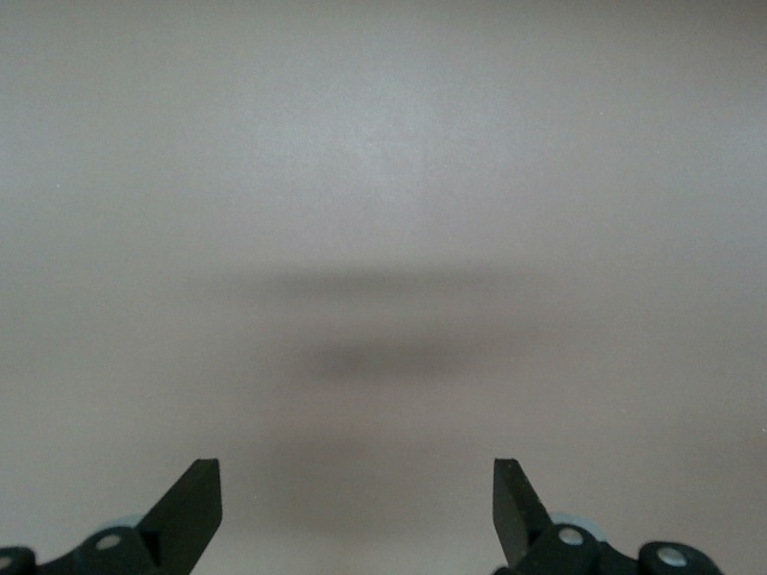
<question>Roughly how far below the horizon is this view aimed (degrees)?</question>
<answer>79</answer>
